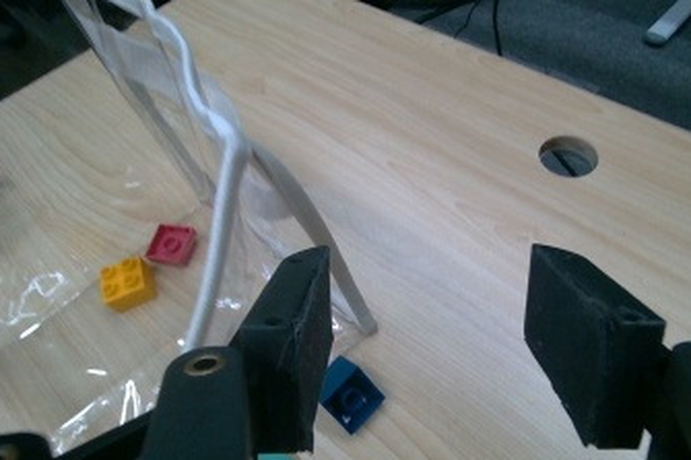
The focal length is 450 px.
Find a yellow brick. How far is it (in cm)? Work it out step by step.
Position in the image: (126, 277)
Opposite edges: (119, 264), (135, 306)
Apparent span = √((135 - 119)² + (306 - 264)²) = 45 px
Actual span ≈ 3.6 cm
Depth = focal length × actual span / apparent span = 450 × 3.6 / 45 = 36.0 cm
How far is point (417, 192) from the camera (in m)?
0.383
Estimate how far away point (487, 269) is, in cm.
33.8
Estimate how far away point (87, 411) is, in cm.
30.7
